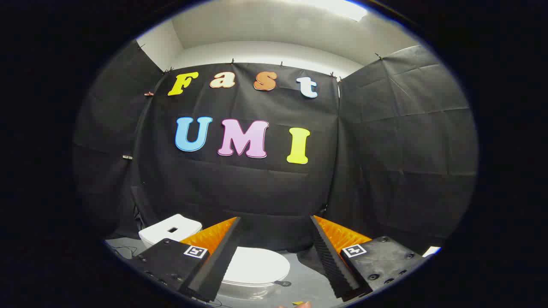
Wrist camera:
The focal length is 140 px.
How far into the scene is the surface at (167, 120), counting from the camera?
around 90 centimeters
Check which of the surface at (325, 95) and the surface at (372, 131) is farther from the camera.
the surface at (325, 95)
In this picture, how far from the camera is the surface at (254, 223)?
around 96 centimeters
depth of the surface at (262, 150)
around 102 centimeters
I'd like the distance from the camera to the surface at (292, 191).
around 103 centimeters
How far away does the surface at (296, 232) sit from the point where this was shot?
around 102 centimeters
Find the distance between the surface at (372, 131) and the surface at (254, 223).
around 116 centimeters
